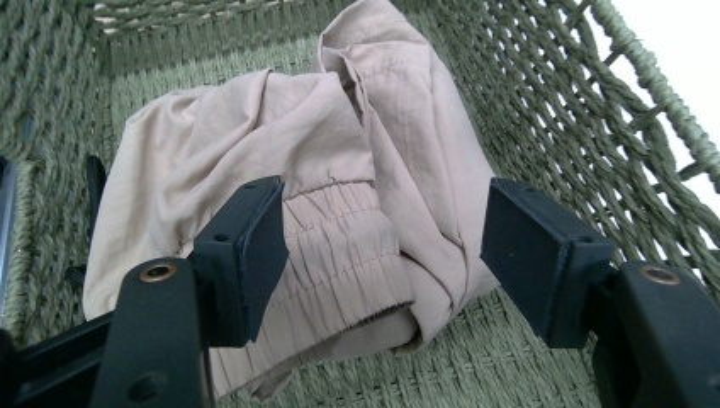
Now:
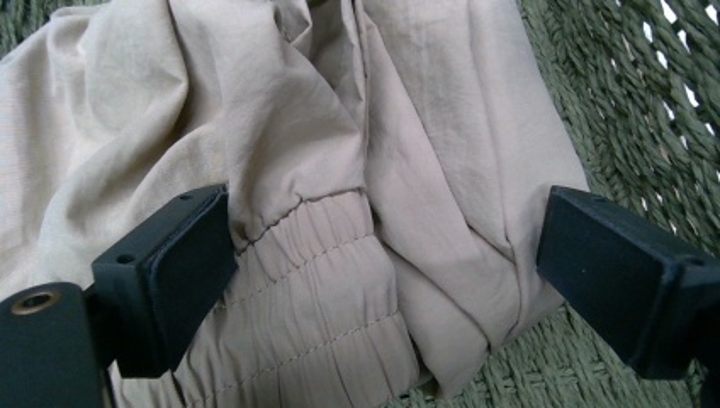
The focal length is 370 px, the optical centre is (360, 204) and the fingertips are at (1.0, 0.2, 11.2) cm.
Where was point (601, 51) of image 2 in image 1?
[511, 140]
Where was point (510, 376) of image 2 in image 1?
[469, 360]
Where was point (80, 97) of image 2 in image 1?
[181, 145]
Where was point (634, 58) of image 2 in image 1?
[528, 145]
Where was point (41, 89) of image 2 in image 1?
[150, 141]
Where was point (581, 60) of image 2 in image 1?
[500, 145]
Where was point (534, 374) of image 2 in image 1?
[485, 358]
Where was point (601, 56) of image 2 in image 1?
[511, 143]
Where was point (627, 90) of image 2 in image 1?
[527, 164]
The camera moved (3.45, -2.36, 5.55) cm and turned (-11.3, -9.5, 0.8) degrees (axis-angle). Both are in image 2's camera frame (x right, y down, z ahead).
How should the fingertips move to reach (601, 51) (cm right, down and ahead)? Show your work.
In image 1: (511, 140)
Lens distortion: small
Without the rotation = (511, 140) rotated by (11.3, 9.5, -0.8) degrees = (599, 48)
Disparity in y = 48 - 51 = -3 px, too small to triangulate
Depth by eye ≈ 13.4 cm
Right of the camera ≈ 8.9 cm
Down from the camera ≈ -5.6 cm
Offset = (right, down, depth) - fingertips = (8.9, -5.6, 13.4) - (1.0, 0.2, 11.2) = (7.9, -5.8, 2.2) cm
Between the fingers? no
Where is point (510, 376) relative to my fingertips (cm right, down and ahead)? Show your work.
In image 1: (469, 360)
Lens distortion: small
Without the rotation = (469, 360) rotated by (11.3, 9.5, -0.8) degrees = (532, 285)
Disparity in y = 285 - 376 = -91 px
Pixels from centre = 285 - 204 = 81 px
Depth = (focal length × move down - pixels from centre × move ahead) / disparity = (370 × (-2.36) - 81 × 5.55) / (-91) = (-873.2 - 449.55) / (-91) = -1322.75 / (-91) = 14.5 cm
Right of the camera = (x - centre x) × depth / focal length = (510 - 360) × 14.5 / 370 = 5.9 cm
Down from the camera = (y - centre y) × depth / focal length = (376 - 204) × 14.5 / 370 = 6.7 cm
Offset = (right, down, depth) - fingertips = (5.9, 6.7, 14.5) - (1.0, 0.2, 11.2) = (4.9, 6.5, 3.3) cm
Between the fingers? no
